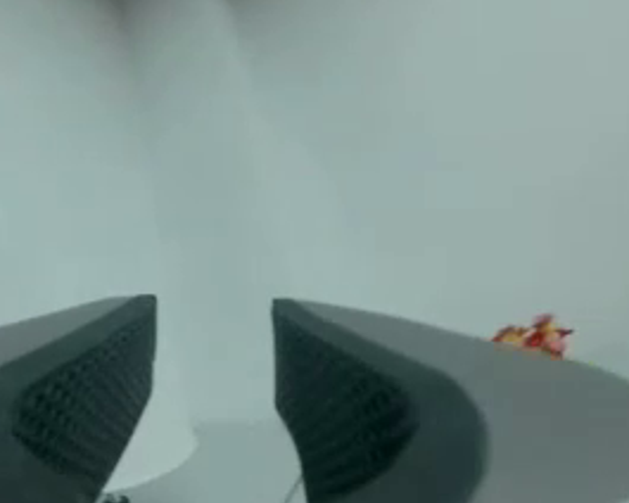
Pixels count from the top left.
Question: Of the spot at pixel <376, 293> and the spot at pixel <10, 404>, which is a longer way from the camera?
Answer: the spot at pixel <376, 293>

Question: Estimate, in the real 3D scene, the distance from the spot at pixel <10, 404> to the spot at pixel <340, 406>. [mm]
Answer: 75 mm

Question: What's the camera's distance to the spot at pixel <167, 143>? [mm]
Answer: 974 mm

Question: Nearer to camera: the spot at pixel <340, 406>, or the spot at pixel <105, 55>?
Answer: the spot at pixel <340, 406>

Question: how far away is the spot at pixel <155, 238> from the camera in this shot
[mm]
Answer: 972 mm

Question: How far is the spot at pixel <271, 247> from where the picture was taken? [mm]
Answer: 898 mm

